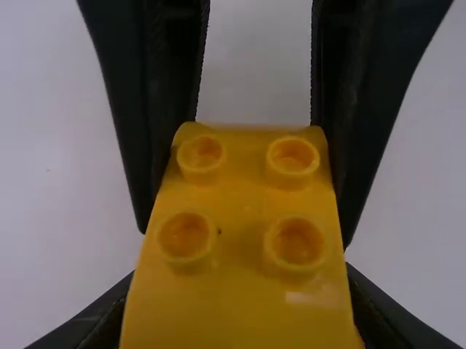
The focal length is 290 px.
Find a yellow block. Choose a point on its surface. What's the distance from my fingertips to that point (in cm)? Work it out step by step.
Where the fingertips would meet: pixel (240, 280), depth ~ 9.5 cm
Yellow block: pixel (242, 269), depth ~ 4.9 cm
Forward = object depth - fingertip depth = 4.9 - 9.5 = -4.6 cm
Right of the fingertips ~ 0.0 cm
Down from the fingertips ~ -1.9 cm
Total distance = sqrt(forward**2 + right**2 + down**2) = sqrt((-4.6)**2 + 0.0**2 + (-1.9)**2) = 5.0 cm
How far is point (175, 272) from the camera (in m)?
0.049
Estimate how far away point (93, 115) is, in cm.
14.5
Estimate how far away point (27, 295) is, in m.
0.101
